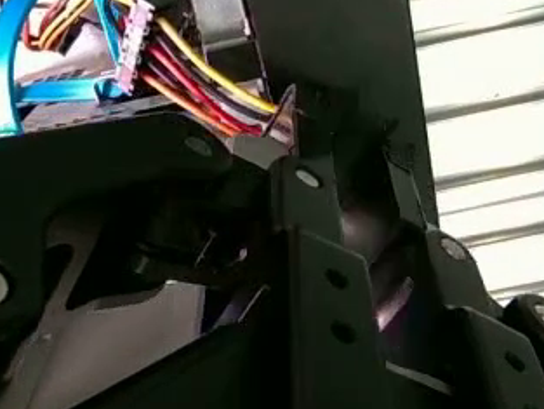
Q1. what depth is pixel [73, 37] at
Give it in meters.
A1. approx. 0.315 m

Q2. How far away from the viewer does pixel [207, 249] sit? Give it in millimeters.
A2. approx. 114 mm

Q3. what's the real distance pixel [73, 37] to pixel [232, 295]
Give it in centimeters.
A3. approx. 23.8 cm

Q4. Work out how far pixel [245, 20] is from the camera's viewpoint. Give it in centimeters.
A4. approx. 16.4 cm

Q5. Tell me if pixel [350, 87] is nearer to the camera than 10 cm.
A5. no

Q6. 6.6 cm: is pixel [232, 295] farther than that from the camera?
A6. yes

